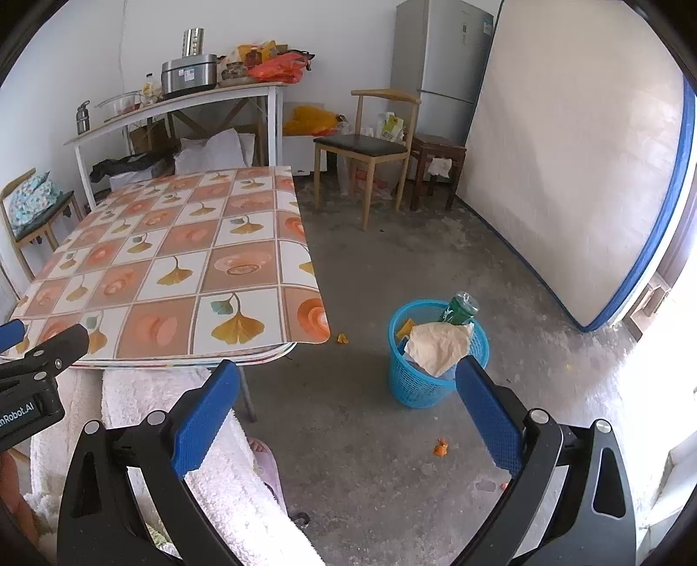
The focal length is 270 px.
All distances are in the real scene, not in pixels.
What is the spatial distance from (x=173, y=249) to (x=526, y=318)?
1.23 meters

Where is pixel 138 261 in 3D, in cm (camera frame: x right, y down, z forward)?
(-31.2, -3.9, 31.6)

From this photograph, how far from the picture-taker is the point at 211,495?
14.6 centimetres

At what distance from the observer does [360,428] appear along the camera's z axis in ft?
2.08

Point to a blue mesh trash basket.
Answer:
(436, 375)

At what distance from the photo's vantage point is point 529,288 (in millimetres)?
1113

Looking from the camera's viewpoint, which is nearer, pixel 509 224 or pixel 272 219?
pixel 272 219

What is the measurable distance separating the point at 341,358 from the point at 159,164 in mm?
1423

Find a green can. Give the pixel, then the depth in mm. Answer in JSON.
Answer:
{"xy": [460, 308], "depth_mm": 599}

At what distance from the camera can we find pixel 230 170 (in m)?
0.62

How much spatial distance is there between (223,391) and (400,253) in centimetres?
119.6

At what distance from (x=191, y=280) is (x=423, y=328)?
0.51 metres

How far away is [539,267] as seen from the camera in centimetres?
117.4

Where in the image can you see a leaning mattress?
[566,153]

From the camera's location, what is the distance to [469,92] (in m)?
1.48

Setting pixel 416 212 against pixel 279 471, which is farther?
pixel 416 212

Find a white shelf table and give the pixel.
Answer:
(174,109)

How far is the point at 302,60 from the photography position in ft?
3.06

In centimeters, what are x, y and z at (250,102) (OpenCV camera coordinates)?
(-80.1, -155.7, 176.7)

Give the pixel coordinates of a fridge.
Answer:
[440,52]

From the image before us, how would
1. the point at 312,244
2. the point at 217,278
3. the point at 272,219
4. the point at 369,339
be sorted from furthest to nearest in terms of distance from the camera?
the point at 312,244, the point at 369,339, the point at 272,219, the point at 217,278

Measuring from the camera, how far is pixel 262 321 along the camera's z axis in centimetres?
25.3
